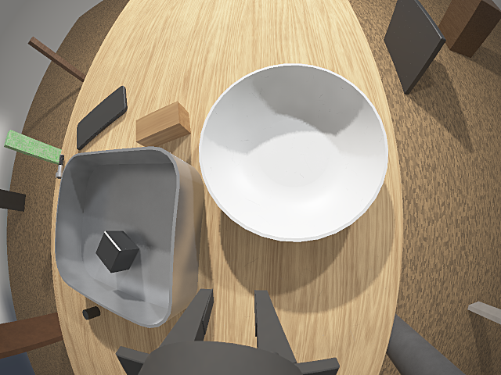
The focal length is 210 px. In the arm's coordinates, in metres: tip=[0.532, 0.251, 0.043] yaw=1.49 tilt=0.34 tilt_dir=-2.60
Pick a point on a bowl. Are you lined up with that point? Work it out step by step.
Bowl: at (293, 152)
Where the gripper would land: (259, 266)
Gap right in the picture ~ 0.039 m
Gap up in the picture ~ 0.123 m
Picture right, in the arm's axes = (cos(yaw), sin(yaw)) = (cos(1.49), sin(1.49)) = (0.081, 0.997)
Picture up, in the arm's axes = (-sin(yaw), cos(yaw)) = (-0.997, 0.081)
Move = gap right * picture right + gap up * picture up = 0.039 * (0.081, 0.997) + 0.123 * (-0.997, 0.081) = (-0.119, 0.049) m
Target = tip + move = (0.532, 0.251) + (-0.119, 0.049) = (0.413, 0.300) m
Distance to move = sqrt((-0.119)**2 + 0.049**2) = 0.129 m
Lined up (within 0.02 m)? 0.129 >= 0.02, so no
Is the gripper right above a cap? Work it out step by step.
Cap: at (91, 312)
Where the gripper would land: (259, 266)
Gap right in the picture ~ -0.265 m
Gap up in the picture ~ -0.112 m
Picture right, in the arm's axes = (cos(yaw), sin(yaw)) = (cos(1.49), sin(1.49)) = (0.081, 0.997)
Picture up, in the arm's axes = (-sin(yaw), cos(yaw)) = (-0.997, 0.081)
Move = gap right * picture right + gap up * picture up = -0.265 * (0.081, 0.997) + (-0.112) * (-0.997, 0.081) = (0.090, -0.273) m
Target = tip + move = (0.532, 0.251) + (0.090, -0.273) = (0.622, -0.022) m
Distance to move = sqrt(0.090**2 + (-0.273)**2) = 0.287 m
Lined up (within 0.02 m)? 0.287 >= 0.02, so no
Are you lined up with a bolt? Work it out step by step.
Bolt: at (60, 167)
Where the gripper would land: (259, 266)
Gap right in the picture ~ -0.397 m
Gap up in the picture ~ 0.138 m
Picture right, in the arm's axes = (cos(yaw), sin(yaw)) = (cos(1.49), sin(1.49)) = (0.081, 0.997)
Picture up, in the arm's axes = (-sin(yaw), cos(yaw)) = (-0.997, 0.081)
Move = gap right * picture right + gap up * picture up = -0.397 * (0.081, 0.997) + 0.138 * (-0.997, 0.081) = (-0.170, -0.385) m
Target = tip + move = (0.532, 0.251) + (-0.170, -0.385) = (0.362, -0.134) m
Distance to move = sqrt((-0.170)**2 + (-0.385)**2) = 0.421 m
Lined up (within 0.02 m)? 0.421 >= 0.02, so no
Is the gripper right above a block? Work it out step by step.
Block: at (117, 251)
Where the gripper would land: (259, 266)
Gap right in the picture ~ -0.163 m
Gap up in the picture ~ 0.008 m
Picture right, in the arm's axes = (cos(yaw), sin(yaw)) = (cos(1.49), sin(1.49)) = (0.081, 0.997)
Picture up, in the arm's axes = (-sin(yaw), cos(yaw)) = (-0.997, 0.081)
Move = gap right * picture right + gap up * picture up = -0.163 * (0.081, 0.997) + 0.008 * (-0.997, 0.081) = (-0.021, -0.162) m
Target = tip + move = (0.532, 0.251) + (-0.021, -0.162) = (0.511, 0.089) m
Distance to move = sqrt((-0.021)**2 + (-0.162)**2) = 0.163 m
Lined up (within 0.02 m)? 0.163 >= 0.02, so no
